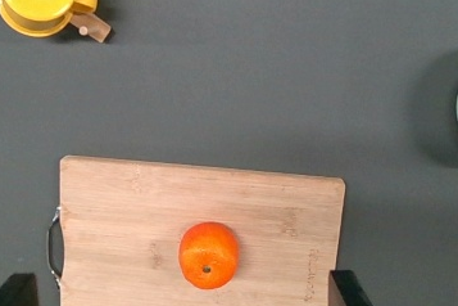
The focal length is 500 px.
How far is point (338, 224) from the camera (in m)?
0.571
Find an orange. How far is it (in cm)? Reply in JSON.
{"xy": [208, 248], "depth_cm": 53.4}
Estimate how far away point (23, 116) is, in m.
0.586
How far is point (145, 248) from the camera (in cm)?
59.5
